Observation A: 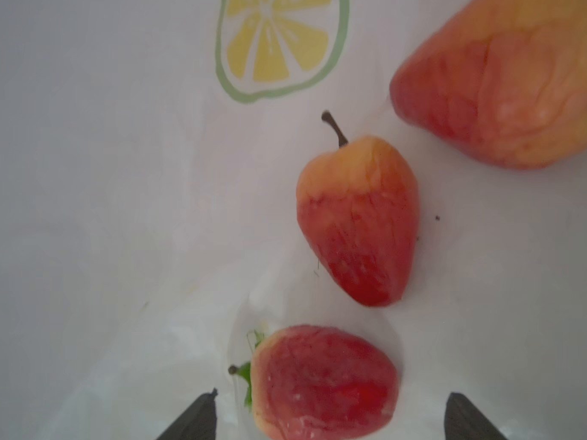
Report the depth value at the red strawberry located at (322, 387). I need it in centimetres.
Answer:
11.4
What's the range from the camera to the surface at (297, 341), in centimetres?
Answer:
12.9
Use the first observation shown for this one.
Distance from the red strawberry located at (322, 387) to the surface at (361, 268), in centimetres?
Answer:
4.8
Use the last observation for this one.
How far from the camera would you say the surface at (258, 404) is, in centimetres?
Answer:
12.7
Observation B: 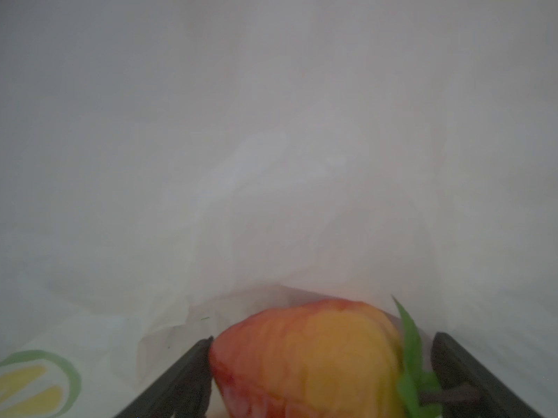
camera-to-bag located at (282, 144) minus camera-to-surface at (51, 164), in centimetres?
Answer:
-6.0
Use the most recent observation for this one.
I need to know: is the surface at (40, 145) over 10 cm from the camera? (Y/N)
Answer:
Y.
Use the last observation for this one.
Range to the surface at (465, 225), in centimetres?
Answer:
9.3
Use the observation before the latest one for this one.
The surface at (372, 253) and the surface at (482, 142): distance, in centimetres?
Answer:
5.2
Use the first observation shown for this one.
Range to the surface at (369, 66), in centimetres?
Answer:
15.6
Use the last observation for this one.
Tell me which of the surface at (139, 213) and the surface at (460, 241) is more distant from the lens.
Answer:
surface at (139, 213)
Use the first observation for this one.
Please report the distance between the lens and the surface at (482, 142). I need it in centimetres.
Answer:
9.5
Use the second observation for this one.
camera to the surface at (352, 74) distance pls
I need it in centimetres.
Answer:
11.8
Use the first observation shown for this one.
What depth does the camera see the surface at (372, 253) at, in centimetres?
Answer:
11.0
